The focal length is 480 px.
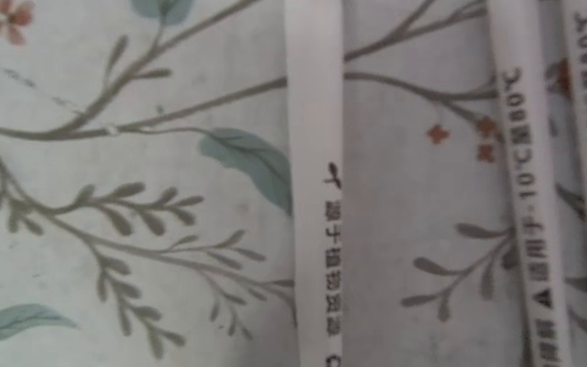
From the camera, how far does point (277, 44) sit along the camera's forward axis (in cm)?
10.3

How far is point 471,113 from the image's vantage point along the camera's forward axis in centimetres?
10.4

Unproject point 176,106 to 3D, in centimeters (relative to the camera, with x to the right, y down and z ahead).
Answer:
(-2.6, -1.6, 10.5)

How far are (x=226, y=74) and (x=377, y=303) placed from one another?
2.26 inches

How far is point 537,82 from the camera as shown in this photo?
0.10 metres

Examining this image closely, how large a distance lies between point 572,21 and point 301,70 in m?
0.06

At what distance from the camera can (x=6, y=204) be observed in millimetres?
107

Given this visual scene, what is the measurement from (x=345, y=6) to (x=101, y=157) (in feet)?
0.20

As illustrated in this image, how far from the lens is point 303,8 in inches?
4.03

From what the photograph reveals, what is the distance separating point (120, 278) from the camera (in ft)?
0.35

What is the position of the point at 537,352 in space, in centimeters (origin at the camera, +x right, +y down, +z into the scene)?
(5.2, 3.4, 10.3)

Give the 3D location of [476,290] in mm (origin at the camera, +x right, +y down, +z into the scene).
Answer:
(40, 22, 106)

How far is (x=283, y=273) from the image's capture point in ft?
0.35

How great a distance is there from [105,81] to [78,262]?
0.04 metres

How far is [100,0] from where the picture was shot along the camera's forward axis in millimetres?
104

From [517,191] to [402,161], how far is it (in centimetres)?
2.4

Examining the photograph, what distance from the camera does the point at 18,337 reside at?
0.355ft

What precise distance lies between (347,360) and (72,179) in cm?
7.3
